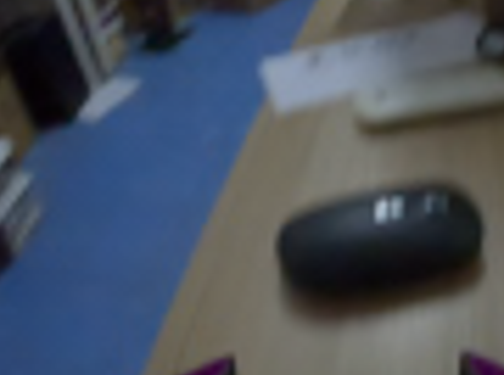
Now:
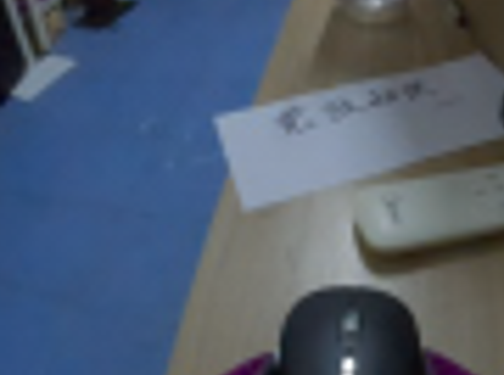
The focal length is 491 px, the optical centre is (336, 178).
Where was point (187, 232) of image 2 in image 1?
hidden
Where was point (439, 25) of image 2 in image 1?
out of view
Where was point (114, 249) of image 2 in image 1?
[181, 243]
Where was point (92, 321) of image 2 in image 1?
[158, 307]
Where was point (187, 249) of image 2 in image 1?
hidden
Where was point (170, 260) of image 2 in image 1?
hidden
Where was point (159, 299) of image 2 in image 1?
hidden
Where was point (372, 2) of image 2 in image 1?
out of view
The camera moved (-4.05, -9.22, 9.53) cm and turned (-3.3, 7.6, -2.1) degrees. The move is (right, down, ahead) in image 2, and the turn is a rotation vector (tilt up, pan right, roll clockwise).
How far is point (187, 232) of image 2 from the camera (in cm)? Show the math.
Match in image 1: hidden, so can't triangulate
Depth by eye ≈ 120.1 cm
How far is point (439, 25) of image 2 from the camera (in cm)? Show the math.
Match in image 1: out of view, so can't triangulate
Depth by eye ≈ 42.1 cm
